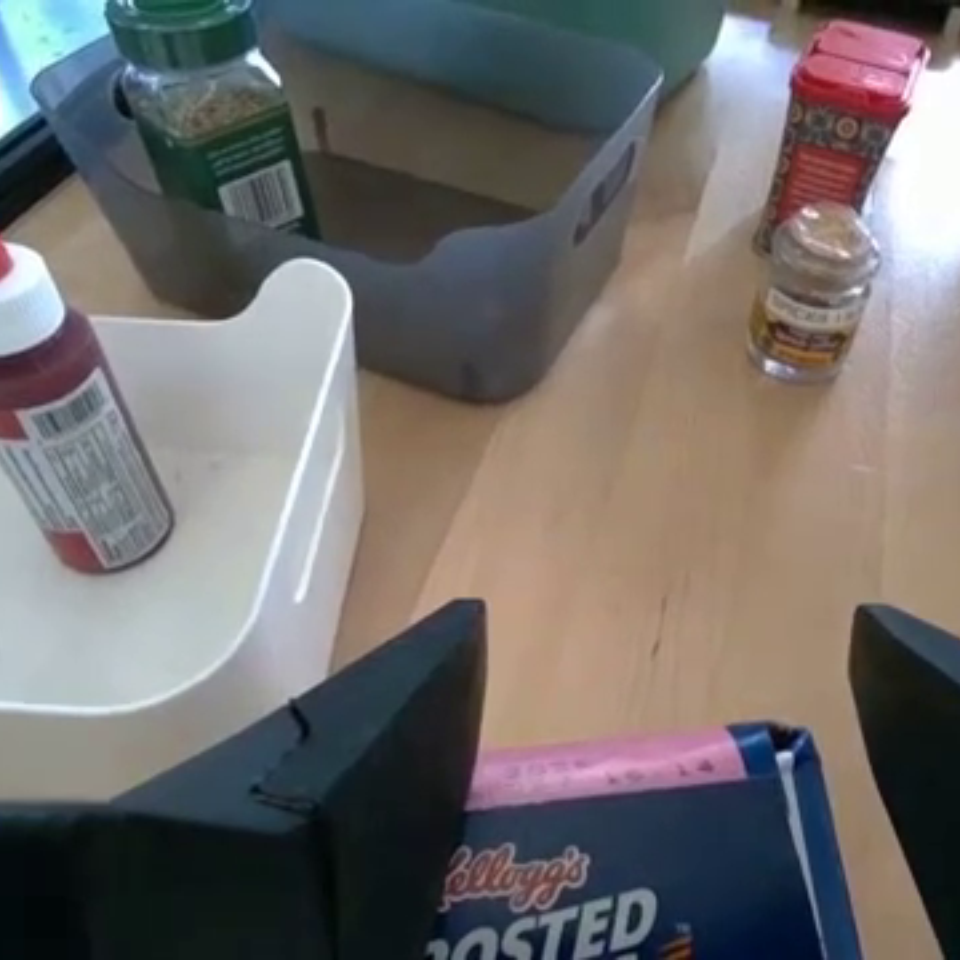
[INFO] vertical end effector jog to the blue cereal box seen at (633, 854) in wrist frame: Down 1.8 cm.
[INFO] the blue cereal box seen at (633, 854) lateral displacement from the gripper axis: Left 0.5 cm.
